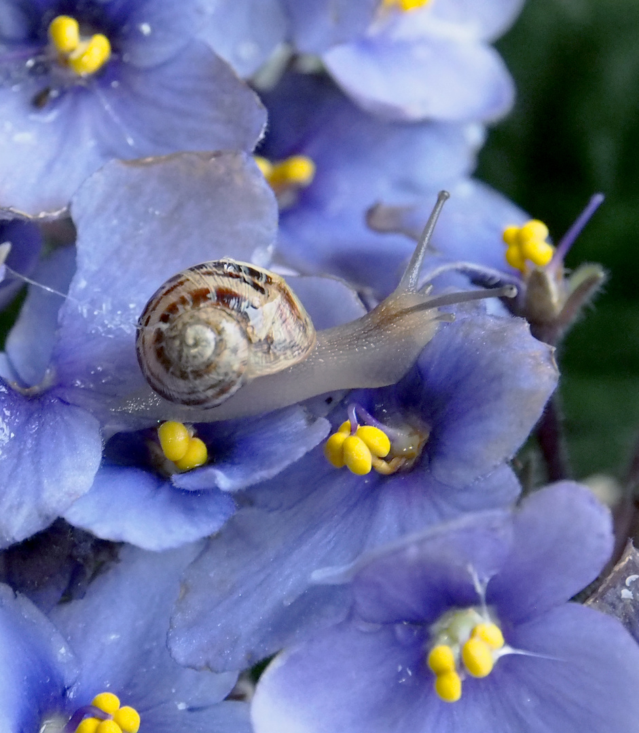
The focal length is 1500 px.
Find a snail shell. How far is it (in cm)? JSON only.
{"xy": [219, 332], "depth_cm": 10.7}
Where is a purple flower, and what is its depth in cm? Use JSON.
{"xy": [372, 507], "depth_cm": 10.9}
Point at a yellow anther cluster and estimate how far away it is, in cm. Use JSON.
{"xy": [468, 658], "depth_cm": 10.0}
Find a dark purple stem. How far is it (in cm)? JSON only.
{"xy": [553, 442], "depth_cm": 12.9}
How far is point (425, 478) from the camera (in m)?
0.108
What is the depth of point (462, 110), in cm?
14.1
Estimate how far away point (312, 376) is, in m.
0.115
